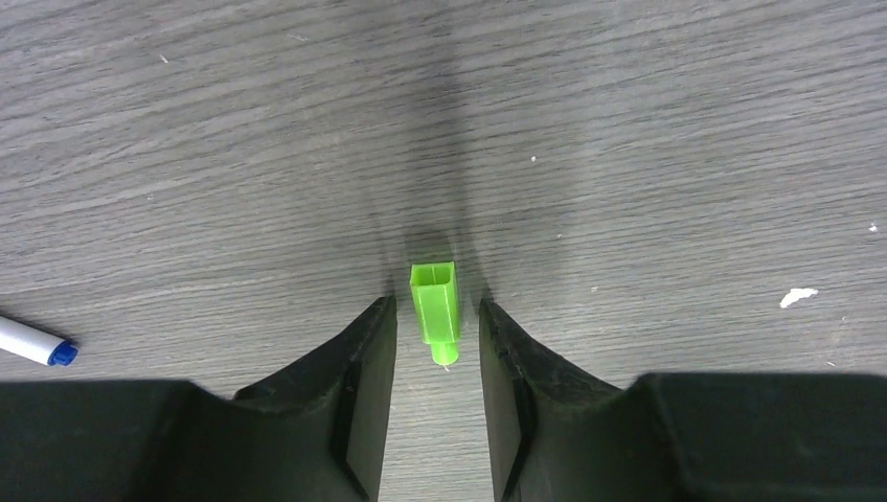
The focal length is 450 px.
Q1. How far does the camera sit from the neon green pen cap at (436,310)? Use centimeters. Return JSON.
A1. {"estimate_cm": 13.6}

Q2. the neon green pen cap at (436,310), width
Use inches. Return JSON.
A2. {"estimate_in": 0.5}

